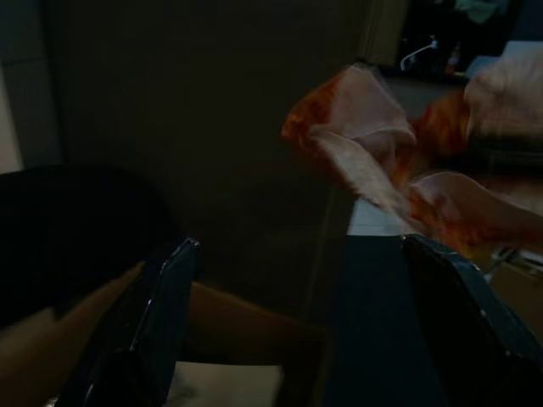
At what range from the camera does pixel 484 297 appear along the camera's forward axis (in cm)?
7.4

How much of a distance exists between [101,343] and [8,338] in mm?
417

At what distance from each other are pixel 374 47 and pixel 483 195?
0.513 m

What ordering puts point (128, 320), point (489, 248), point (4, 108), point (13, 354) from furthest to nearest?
point (4, 108)
point (13, 354)
point (489, 248)
point (128, 320)

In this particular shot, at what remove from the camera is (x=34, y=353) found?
0.365 meters

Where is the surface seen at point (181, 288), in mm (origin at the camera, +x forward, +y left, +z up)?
(91, 25, -24)

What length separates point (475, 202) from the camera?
13.8cm

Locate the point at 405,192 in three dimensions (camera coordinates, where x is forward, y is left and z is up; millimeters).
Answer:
(142, -53, 3)

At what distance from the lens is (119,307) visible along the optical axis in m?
0.076

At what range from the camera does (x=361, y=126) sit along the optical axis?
15.9 cm

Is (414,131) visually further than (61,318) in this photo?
No

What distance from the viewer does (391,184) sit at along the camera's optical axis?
14.2cm

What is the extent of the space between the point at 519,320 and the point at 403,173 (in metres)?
0.087

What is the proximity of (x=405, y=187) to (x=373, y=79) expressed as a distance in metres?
0.049

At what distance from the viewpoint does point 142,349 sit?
0.067 metres

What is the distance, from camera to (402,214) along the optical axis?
0.438 ft

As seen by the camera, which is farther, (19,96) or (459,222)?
(19,96)

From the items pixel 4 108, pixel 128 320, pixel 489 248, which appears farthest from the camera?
pixel 4 108

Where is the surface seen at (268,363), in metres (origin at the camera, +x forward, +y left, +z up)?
(0.494, 0.011, -0.236)

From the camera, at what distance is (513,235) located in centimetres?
14.3

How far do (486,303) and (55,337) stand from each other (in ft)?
1.485

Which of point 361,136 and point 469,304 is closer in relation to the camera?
point 469,304
